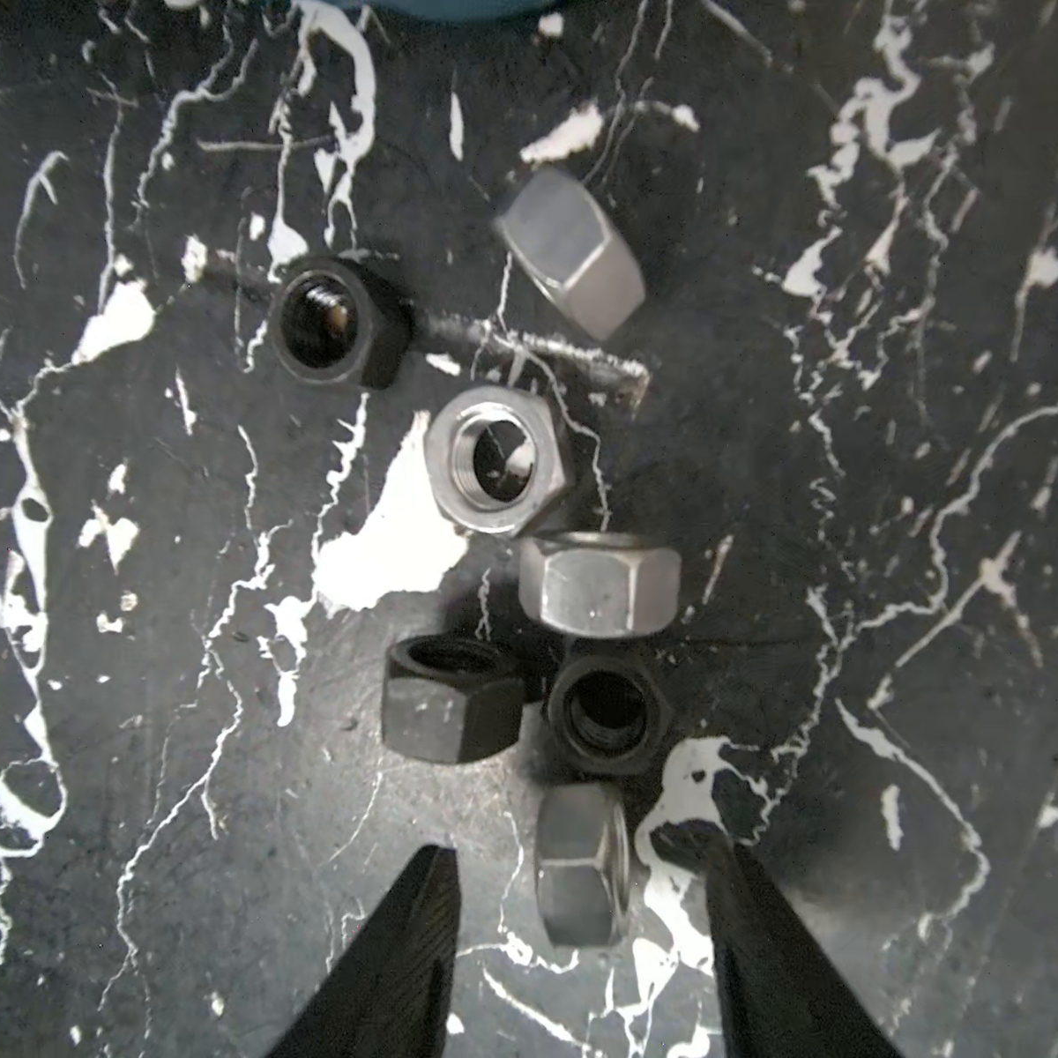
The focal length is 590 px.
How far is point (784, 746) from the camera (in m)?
0.108
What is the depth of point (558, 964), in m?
0.121
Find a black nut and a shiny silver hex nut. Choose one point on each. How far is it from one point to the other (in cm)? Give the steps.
Black nut: at (453, 696), depth ≈ 9.4 cm
Shiny silver hex nut: at (583, 865), depth ≈ 9.4 cm
Offset across the image ≈ 3.2 cm
Depth offset = 9.4 - 9.4 = 0.0 cm
Straight-line distance = sqrt(offset across the image^2 + depth offset^2) = sqrt(3.2^2 + 0.0^2) = 3.2 cm
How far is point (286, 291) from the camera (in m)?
0.105
